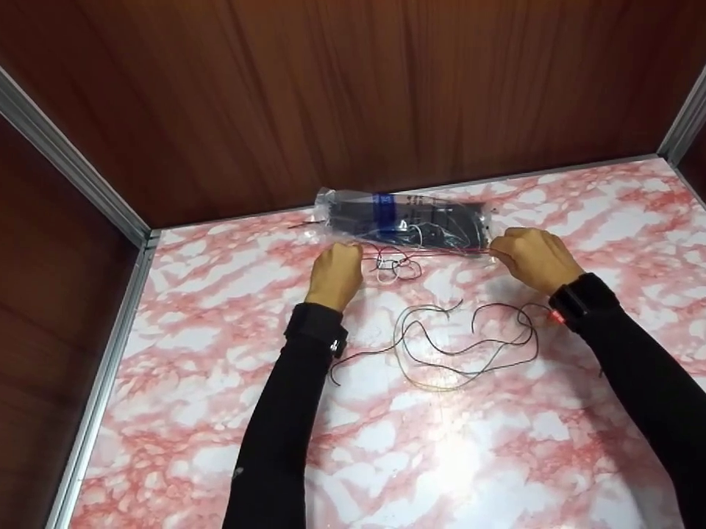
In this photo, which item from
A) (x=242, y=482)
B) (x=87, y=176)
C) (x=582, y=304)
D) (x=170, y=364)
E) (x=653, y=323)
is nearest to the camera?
(x=242, y=482)

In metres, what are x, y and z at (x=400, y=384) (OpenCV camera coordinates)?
(0.075, 0.187, 0.597)

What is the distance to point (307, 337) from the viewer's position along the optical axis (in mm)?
516

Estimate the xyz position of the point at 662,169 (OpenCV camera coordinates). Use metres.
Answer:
(0.649, -0.200, 0.758)

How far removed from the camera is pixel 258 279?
767mm

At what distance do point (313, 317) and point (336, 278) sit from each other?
73mm

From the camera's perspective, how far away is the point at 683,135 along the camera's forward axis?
0.746 metres

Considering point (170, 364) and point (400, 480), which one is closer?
point (400, 480)

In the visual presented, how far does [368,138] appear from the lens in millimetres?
767

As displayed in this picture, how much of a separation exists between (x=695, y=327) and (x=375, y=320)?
1.670 feet

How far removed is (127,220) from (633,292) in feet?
3.292

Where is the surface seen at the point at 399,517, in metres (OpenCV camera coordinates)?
(0.061, 0.328, 0.495)

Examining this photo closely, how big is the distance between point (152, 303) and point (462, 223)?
0.609 m

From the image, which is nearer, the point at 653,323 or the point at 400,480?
the point at 400,480

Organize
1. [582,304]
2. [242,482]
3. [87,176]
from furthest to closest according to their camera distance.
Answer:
1. [87,176]
2. [582,304]
3. [242,482]

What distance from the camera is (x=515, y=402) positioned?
55.0 centimetres

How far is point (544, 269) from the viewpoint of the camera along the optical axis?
1.666 ft

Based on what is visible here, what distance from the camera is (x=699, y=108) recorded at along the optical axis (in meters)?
0.702

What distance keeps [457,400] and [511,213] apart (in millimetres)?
394

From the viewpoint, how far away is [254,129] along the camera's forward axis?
0.744 metres

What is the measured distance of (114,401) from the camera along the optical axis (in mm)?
672

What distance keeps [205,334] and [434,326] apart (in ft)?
1.333
